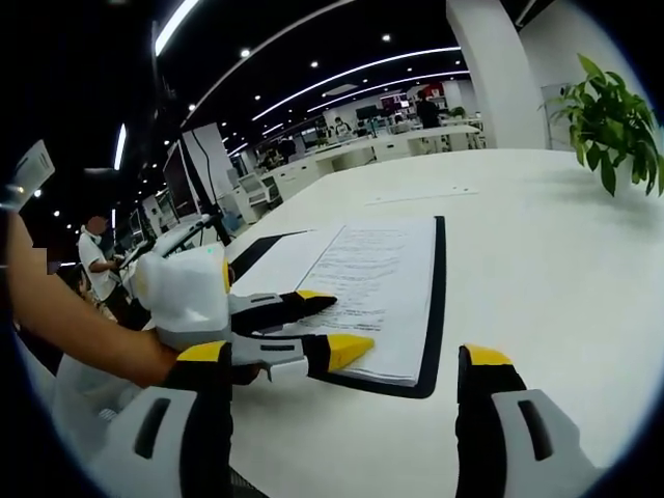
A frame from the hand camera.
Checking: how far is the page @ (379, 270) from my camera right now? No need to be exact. 285 millimeters
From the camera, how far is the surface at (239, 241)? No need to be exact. 664 millimeters
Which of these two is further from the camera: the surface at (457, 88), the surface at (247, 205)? the surface at (457, 88)
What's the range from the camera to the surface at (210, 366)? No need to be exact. 73 millimeters
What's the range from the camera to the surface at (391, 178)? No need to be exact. 696 millimeters
